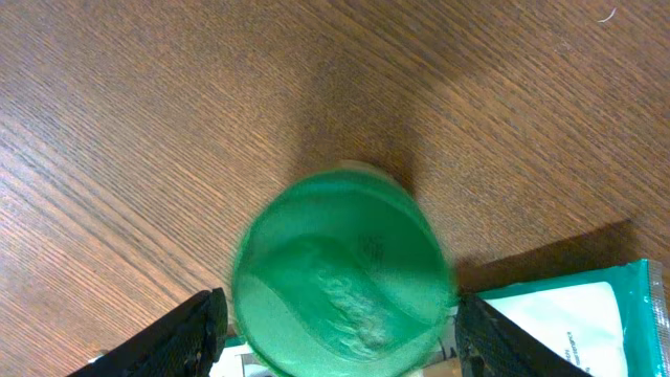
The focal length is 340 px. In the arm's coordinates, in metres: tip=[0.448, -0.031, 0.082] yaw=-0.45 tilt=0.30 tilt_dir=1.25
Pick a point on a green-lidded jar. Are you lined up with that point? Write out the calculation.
Green-lidded jar: at (340, 276)
Where the gripper would land: (331, 308)
Error right in the picture ≈ 0.003 m
Error up in the picture ≈ 0.009 m
Picture right, in the arm's axes = (cos(yaw), sin(yaw)) = (cos(-0.45), sin(-0.45)) = (0.900, -0.435)
Picture up, in the arm's axes = (-sin(yaw), cos(yaw)) = (0.435, 0.900)
Move = error right × picture right + error up × picture up = 0.003 × (0.900, -0.435) + 0.009 × (0.435, 0.900) = (0.007, 0.007) m
Goal = tip + move = (0.448, -0.031) + (0.007, 0.007) = (0.455, -0.024) m
Distance to move = √(0.007² + 0.007²) = 0.010 m
Lined up (within 0.02 m)? 0.010 < 0.02, so yes
